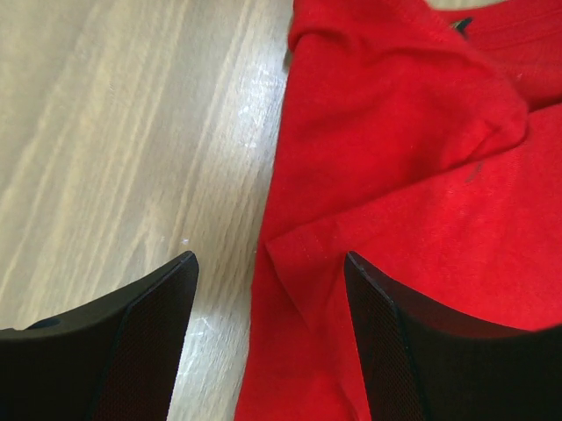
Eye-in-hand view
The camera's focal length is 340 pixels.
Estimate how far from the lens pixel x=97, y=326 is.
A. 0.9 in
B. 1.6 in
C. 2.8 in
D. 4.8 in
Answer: C
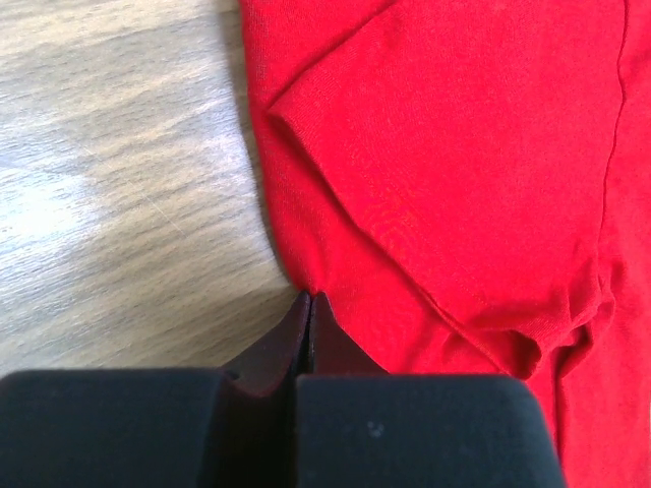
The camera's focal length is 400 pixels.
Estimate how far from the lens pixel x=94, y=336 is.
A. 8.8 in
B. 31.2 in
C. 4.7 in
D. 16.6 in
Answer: C
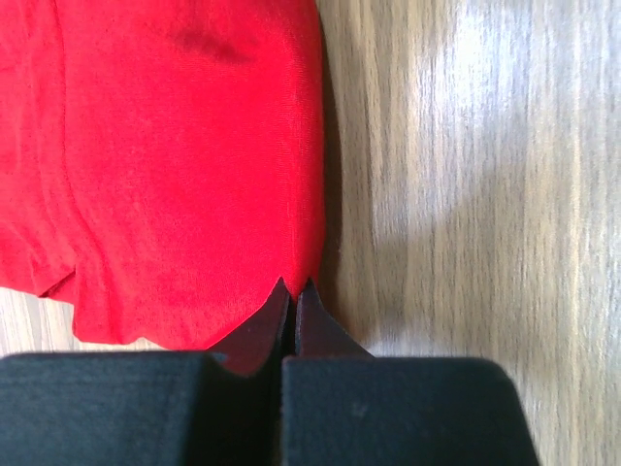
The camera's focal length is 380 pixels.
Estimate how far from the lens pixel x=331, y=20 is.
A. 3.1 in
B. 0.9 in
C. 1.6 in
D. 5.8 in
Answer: D
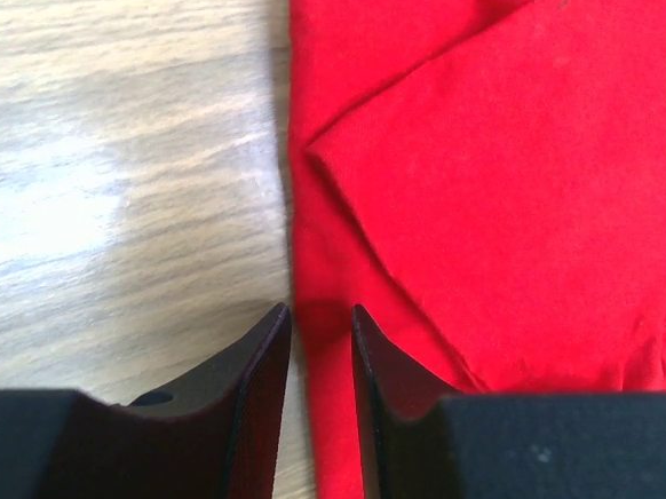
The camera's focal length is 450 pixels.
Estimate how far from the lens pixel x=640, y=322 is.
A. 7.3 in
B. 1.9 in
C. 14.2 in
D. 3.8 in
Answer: A
